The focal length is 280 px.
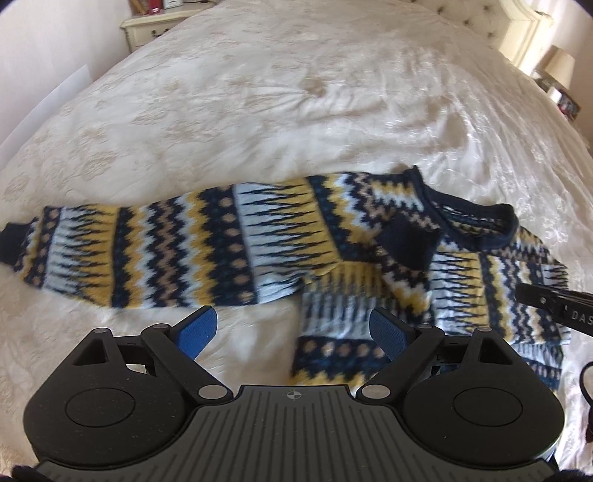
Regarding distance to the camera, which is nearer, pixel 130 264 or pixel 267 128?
pixel 130 264

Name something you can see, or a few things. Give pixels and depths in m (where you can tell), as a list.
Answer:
- small knitted sweater (259, 237): 0.276 m
- lamp (559, 66)
- navy cuff (11, 241)
- cream bedspread (259, 92): 0.406 m
- nightstand (152, 26)

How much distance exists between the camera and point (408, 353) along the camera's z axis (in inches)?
3.04

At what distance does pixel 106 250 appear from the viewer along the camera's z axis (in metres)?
0.242

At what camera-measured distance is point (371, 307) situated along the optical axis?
0.254 m

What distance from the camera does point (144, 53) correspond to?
0.472 metres

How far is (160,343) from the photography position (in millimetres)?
81

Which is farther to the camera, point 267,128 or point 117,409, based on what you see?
point 267,128

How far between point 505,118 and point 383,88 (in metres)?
0.414

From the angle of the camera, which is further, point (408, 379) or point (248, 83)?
point (248, 83)

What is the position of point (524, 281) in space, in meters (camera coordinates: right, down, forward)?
(0.328, 0.050, 0.284)

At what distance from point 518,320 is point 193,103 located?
1.862 feet

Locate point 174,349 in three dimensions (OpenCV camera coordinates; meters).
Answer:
(-0.038, 0.033, 0.079)

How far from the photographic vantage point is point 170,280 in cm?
24.4

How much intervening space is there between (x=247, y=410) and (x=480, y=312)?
0.307m

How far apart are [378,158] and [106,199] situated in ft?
1.174

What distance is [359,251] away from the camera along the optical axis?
0.283 metres

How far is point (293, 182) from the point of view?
12.31 inches
